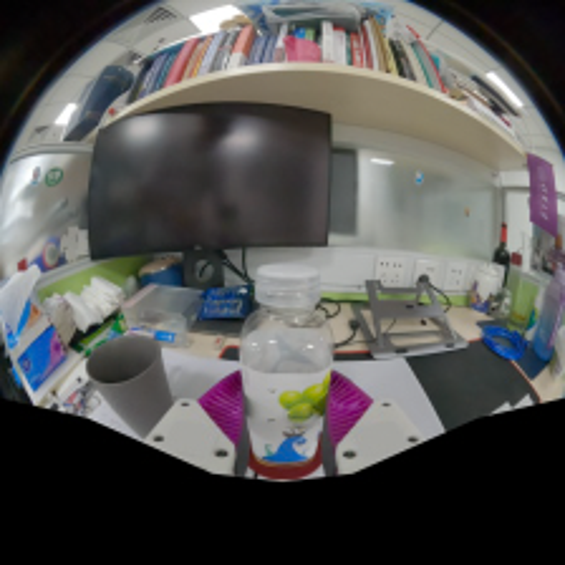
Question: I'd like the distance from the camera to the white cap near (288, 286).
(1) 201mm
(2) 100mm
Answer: (2)

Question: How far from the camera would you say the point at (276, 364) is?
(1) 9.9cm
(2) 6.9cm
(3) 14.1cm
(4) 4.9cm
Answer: (1)

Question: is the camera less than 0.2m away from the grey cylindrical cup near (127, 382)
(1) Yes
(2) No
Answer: (1)

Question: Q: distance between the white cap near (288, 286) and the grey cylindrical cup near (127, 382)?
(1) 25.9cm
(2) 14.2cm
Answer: (2)

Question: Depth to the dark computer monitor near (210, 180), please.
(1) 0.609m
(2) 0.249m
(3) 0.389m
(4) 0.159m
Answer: (3)

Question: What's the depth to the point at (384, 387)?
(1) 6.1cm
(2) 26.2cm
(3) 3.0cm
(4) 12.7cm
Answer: (2)

